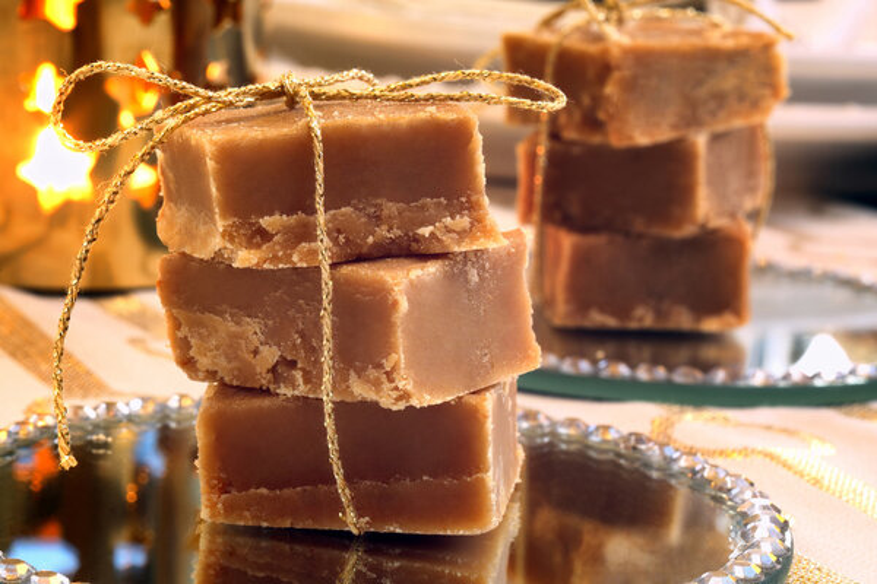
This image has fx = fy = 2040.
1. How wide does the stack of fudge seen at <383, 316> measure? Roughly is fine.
It measures about 38 mm.
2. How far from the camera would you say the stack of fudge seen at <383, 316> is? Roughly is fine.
Roughly 212 mm from the viewpoint.
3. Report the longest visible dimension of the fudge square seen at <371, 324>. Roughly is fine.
My estimate is 39 mm.
